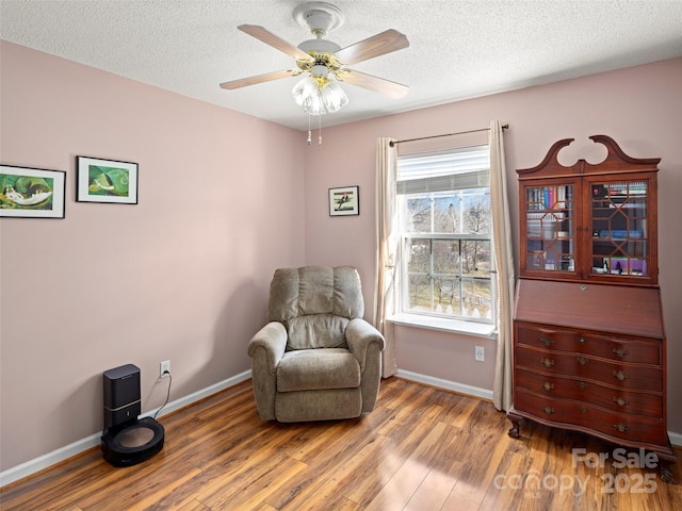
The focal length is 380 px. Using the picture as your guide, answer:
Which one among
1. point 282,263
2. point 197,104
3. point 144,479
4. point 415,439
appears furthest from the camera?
point 282,263

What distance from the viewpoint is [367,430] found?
8.79ft

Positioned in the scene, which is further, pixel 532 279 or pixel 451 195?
pixel 451 195

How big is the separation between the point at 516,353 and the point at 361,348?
1.05 meters

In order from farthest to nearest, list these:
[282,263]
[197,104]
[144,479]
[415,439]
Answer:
[282,263], [197,104], [415,439], [144,479]

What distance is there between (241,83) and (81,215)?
1402 mm

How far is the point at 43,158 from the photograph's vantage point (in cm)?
227

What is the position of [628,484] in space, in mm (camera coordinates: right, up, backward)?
(1578, -1262, -2068)

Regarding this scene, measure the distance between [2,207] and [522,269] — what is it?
3.25 m

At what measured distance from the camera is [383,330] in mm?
3541

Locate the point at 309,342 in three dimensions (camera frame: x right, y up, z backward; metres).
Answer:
(-0.27, -0.74, -3.22)

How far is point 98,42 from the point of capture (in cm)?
215

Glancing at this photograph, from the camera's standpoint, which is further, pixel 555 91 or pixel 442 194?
pixel 442 194

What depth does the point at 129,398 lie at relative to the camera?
250 cm

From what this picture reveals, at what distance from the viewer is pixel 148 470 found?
89.2 inches

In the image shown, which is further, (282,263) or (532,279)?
(282,263)

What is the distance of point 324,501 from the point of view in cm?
198

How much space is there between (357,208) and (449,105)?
1.23 metres

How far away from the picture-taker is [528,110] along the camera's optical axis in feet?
9.40

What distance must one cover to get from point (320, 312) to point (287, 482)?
1446 millimetres

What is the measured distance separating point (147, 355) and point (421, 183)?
2.64 m

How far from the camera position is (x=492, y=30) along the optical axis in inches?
80.7

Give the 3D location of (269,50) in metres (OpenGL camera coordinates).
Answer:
(-0.43, 1.23, -2.26)
